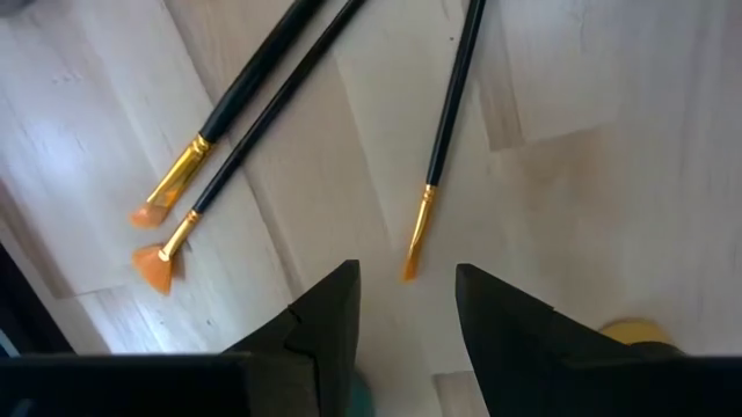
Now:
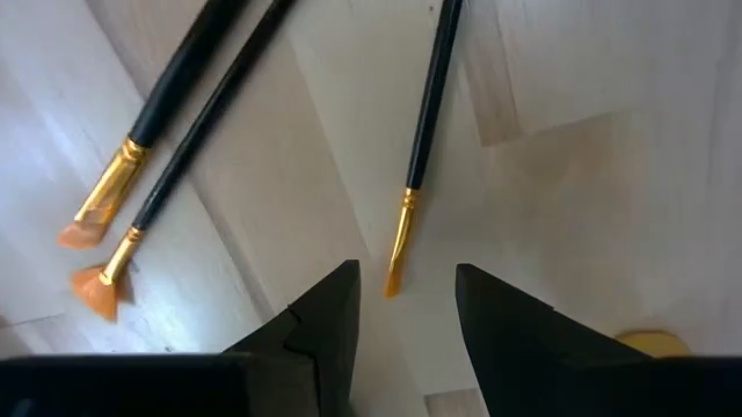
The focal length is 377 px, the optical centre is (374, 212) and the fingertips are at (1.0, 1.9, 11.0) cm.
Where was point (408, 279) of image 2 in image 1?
[425, 264]
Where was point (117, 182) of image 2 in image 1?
[184, 171]
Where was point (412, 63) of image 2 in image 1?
[434, 80]
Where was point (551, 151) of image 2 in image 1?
[549, 157]
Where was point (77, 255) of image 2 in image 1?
[142, 233]
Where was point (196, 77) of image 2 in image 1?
[258, 88]
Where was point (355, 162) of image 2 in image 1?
[383, 162]
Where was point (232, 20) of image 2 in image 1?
[290, 45]
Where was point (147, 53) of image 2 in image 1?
[220, 70]
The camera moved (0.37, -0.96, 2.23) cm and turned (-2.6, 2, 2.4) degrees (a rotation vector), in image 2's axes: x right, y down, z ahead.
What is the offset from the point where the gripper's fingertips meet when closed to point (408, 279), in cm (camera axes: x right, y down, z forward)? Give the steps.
Match in image 1: (425, 264)
Lens distortion: small
Without the rotation = (425, 264) rotated by (2.6, -2, -2.4) degrees = (413, 245)
Disparity in y = 245 - 279 = -34 px
Pixels from centre = 245 - 212 = 33 px
Depth = (focal length * move down - pixels from centre * move ahead) / disparity = (377 * (-0.96) - 33 * 2.23) / (-34) = (-361.92 - 73.59) / (-34) = -435.51 / (-34) = 12.8 cm
Right of the camera = (x - centre x) * depth / focal length = (408 - 374) * 12.8 / 377 = 1.2 cm
Down from the camera = (y - centre y) * depth / focal length = (279 - 212) * 12.8 / 377 = 2.3 cm
From the fingertips = (right, down, depth) - fingertips = (1.2, 2.3, 12.8) - (1.0, 1.9, 11.0) = (0.2, 0.4, 1.8) cm
Would the fingertips close on that exact spot? no
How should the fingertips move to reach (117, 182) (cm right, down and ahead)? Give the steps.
Match in image 1: (184, 171)
Lens distortion: small
Without the rotation = (184, 171) rotated by (2.6, -2, -2.4) degrees = (164, 161)
Disparity in x = 164 - 117 = 47 px
Pixels from centre = 164 - 374 = -210 px
Depth = (focal length * move right - pixels from centre * move ahead) / disparity = (377 * 0.37 - (-210) * 2.23) / 47 = (139.49 - (-468.3)) / 47 = 607.79 / 47 = 12.9 cm
Right of the camera = (x - centre x) * depth / focal length = (117 - 374) * 12.9 / 377 = -8.8 cm
Down from the camera = (y - centre y) * depth / focal length = (182 - 212) * 12.9 / 377 = -1.0 cm
From the fingertips = (right, down, depth) - fingertips = (-8.8, -1.0, 12.9) - (1.0, 1.9, 11.0) = (-9.8, -2.9, 1.9) cm
Would the fingertips close on that exact spot? no
